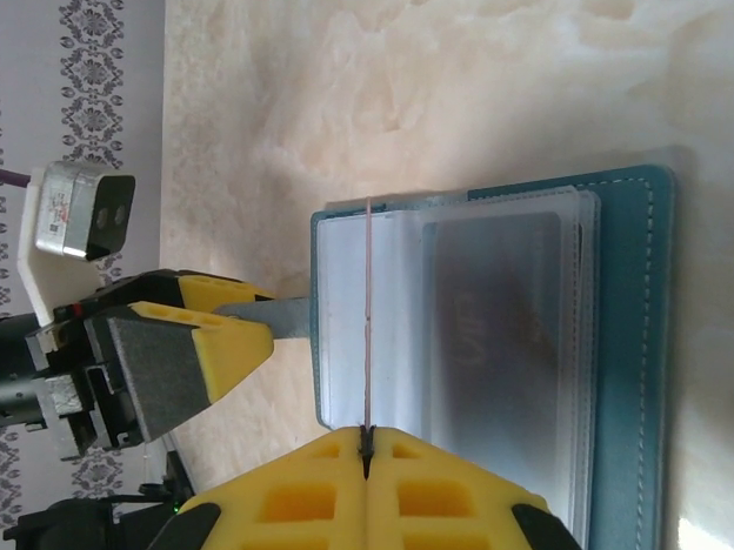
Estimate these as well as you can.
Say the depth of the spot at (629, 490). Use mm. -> About 99 mm.
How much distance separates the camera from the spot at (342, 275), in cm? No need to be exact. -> About 19 cm.
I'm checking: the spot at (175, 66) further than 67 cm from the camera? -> No.
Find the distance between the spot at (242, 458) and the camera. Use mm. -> About 343 mm.
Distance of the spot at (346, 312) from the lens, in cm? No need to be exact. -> About 19 cm.
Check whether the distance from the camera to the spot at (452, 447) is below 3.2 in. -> No.
